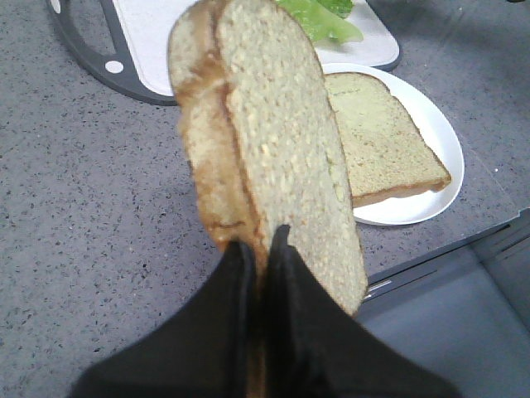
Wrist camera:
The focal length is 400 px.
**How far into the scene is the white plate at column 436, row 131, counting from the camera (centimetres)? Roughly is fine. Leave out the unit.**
41

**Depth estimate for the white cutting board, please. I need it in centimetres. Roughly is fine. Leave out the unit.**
41

